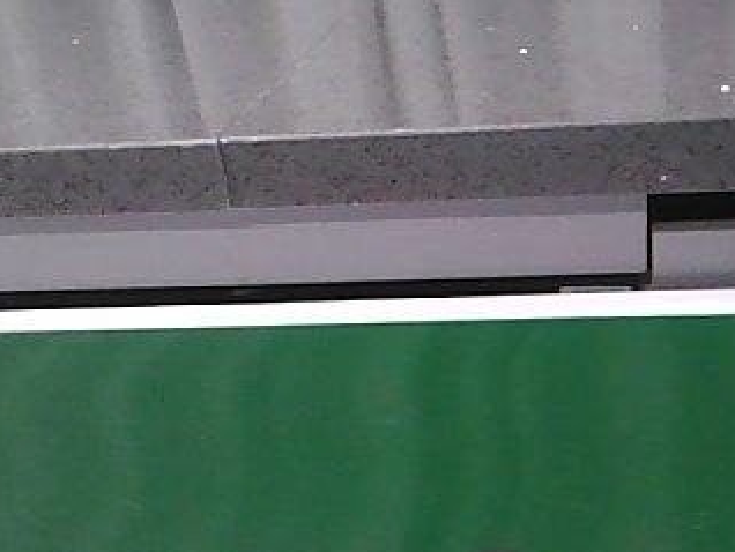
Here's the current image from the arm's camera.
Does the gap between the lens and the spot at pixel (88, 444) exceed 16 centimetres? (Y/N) Y
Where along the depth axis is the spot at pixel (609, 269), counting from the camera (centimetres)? About 61 centimetres
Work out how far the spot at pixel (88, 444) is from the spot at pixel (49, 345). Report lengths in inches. About 3 inches
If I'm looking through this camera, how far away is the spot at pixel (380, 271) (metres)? About 0.63 metres
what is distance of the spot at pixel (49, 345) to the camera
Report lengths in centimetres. About 45 centimetres
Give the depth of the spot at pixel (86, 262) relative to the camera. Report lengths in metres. About 0.66 metres
